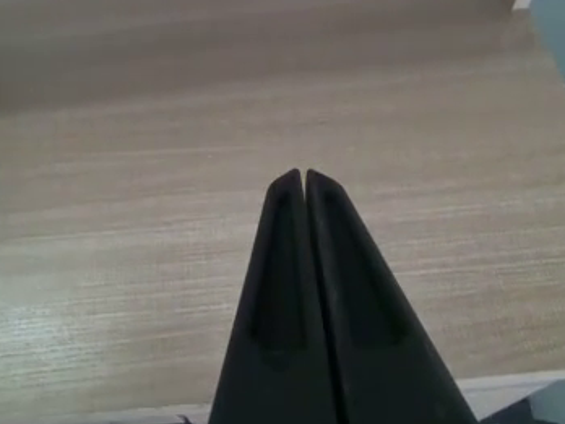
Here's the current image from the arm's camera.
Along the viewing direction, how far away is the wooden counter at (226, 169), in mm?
422 mm.
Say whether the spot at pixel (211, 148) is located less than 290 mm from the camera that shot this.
No.
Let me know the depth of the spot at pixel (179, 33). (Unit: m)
0.493 m.
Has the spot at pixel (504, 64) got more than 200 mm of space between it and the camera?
Yes.
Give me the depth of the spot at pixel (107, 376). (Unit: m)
0.347 m.
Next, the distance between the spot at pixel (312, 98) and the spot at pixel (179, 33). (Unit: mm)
146 mm.
